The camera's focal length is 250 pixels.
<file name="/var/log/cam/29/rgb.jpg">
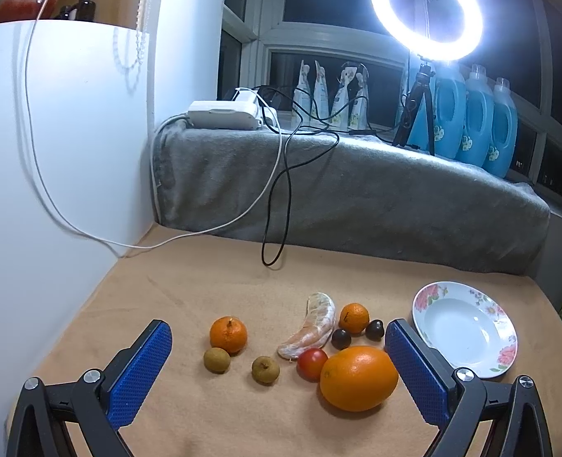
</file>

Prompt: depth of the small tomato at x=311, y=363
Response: roughly 22.1 cm

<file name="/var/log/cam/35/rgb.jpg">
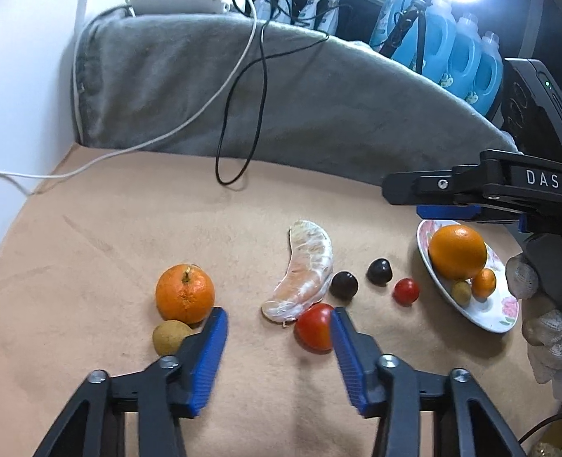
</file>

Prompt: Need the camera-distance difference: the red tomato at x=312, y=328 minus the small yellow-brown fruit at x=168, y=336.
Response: roughly 2.9 cm

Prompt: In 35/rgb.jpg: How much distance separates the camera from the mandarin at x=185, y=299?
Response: roughly 14.6 cm

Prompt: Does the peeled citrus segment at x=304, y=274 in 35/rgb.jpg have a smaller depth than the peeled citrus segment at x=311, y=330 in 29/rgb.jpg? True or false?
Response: true

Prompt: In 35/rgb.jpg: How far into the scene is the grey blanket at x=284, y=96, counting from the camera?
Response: roughly 28.1 cm

